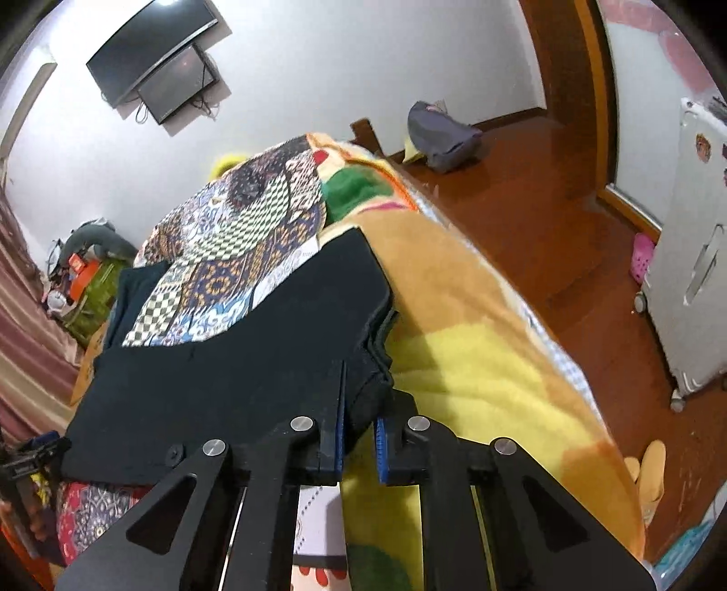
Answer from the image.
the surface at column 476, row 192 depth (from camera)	112.9 centimeters.
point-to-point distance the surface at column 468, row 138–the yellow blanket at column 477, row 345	134.1 centimeters.
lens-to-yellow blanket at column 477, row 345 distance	16.6 centimeters.
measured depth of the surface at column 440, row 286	20.5 centimeters.
